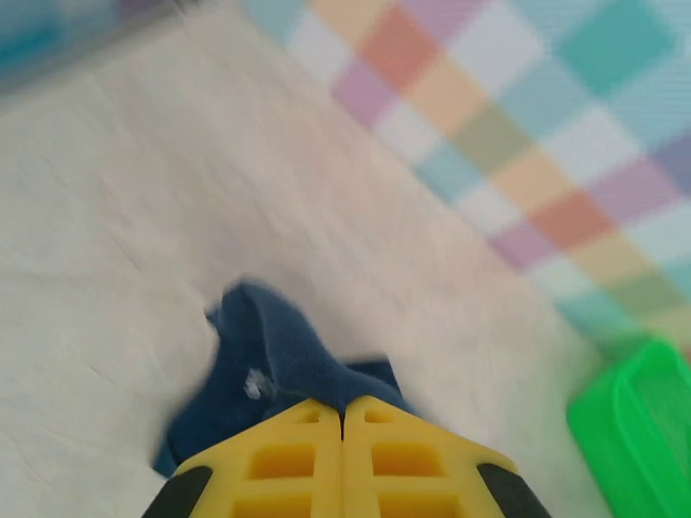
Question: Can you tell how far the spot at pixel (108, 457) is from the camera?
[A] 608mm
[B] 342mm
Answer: B

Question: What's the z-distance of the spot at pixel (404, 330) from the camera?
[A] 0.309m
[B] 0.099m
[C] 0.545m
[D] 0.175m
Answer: C

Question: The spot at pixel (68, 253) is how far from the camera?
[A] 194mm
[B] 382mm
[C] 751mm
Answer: B

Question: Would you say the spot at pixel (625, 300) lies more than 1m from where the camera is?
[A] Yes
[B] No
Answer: B

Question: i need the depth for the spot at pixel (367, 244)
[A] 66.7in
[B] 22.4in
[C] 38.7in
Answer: B

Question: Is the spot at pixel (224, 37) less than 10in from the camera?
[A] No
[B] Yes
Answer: A

